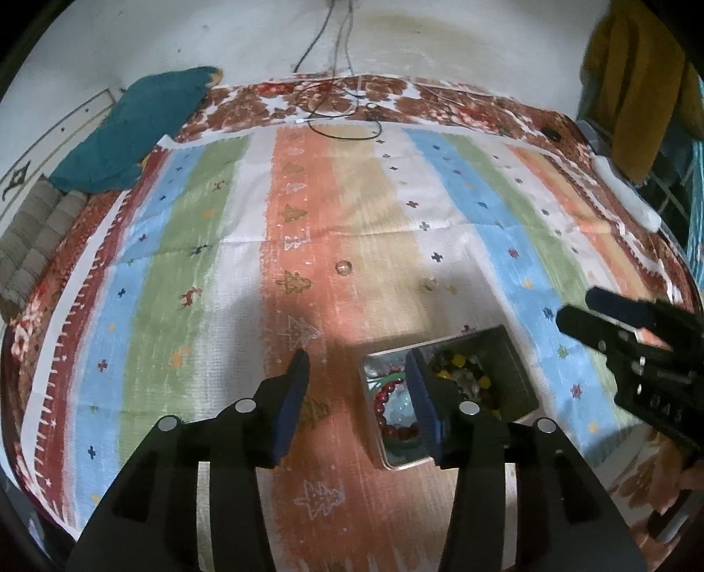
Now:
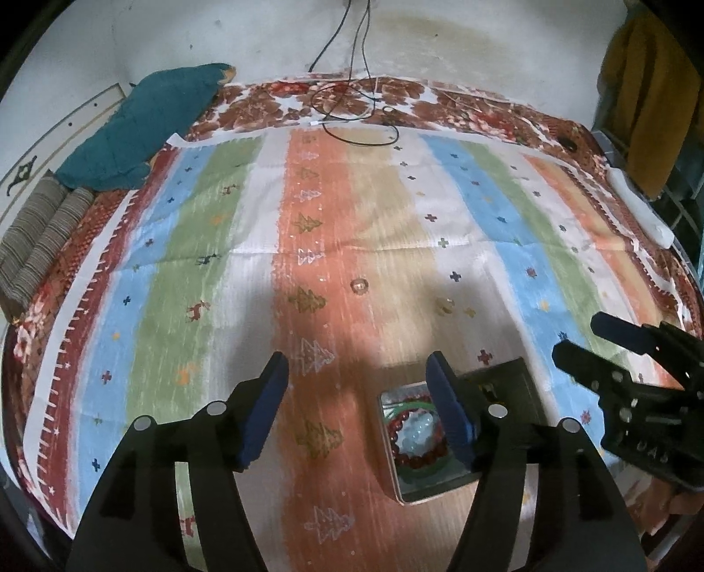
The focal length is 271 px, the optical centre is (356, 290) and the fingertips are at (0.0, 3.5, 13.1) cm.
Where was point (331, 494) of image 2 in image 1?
[320, 467]
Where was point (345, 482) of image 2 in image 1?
[334, 455]
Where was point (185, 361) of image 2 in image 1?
[177, 345]
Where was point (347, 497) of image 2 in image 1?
[336, 471]
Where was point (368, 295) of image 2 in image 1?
[352, 276]
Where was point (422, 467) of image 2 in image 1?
[409, 438]
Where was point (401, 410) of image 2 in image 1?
[387, 382]
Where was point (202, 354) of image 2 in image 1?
[194, 337]
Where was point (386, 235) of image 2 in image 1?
[369, 221]
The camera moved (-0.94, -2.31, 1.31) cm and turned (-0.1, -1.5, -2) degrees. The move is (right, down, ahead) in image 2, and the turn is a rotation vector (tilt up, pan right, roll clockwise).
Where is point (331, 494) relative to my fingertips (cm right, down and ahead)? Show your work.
In image 1: (320, 467)
Lens distortion: too large to triangulate
Depth by eye ≈ 18.2 cm
Right of the camera ≈ -2.2 cm
Down from the camera ≈ 17.3 cm
From the fingertips = (right, down, depth) − fingertips = (-2.2, 17.3, 18.2) − (0.0, 3.5, 13.1) = (-2.2, 13.8, 5.1) cm
Between the fingers? no
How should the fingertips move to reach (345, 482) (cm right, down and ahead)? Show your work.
In image 1: (334, 455)
Lens distortion: too large to triangulate
Depth by eye ≈ 19.0 cm
Right of the camera ≈ -1.0 cm
Down from the camera ≈ 16.4 cm
From the fingertips = (right, down, depth) − fingertips = (-1.0, 16.4, 19.0) − (0.0, 3.5, 13.1) = (-1.0, 12.9, 5.9) cm
Between the fingers? no
